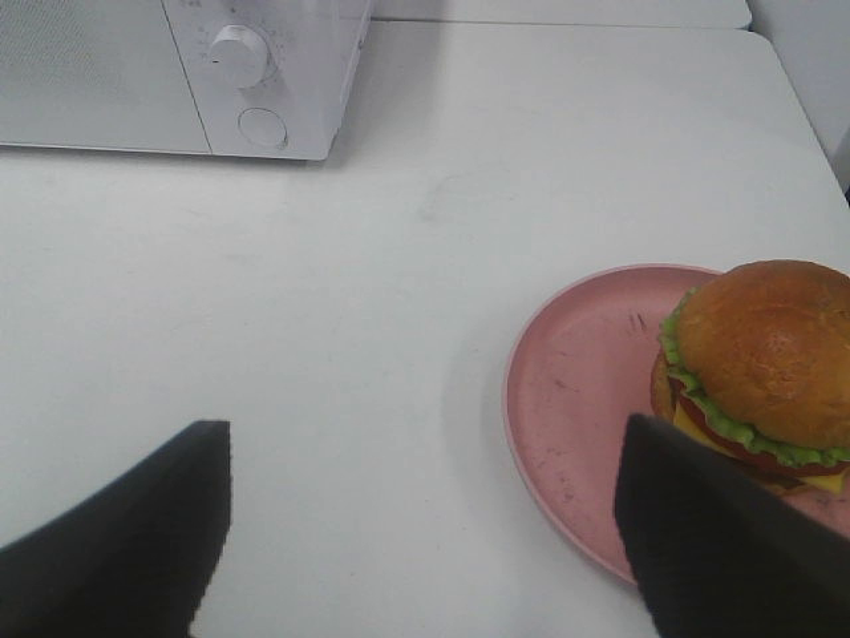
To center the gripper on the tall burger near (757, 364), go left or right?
right

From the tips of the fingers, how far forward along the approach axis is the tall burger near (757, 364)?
17.3 cm

